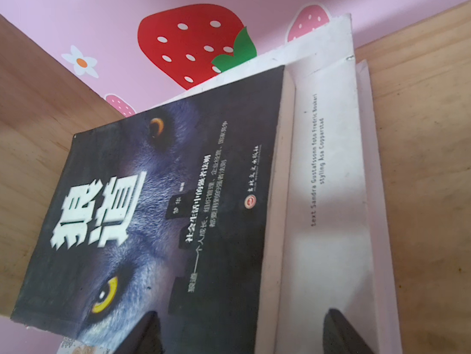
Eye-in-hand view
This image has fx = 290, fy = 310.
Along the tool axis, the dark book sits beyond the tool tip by 2.6 in.
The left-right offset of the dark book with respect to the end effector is 1.7 in left.
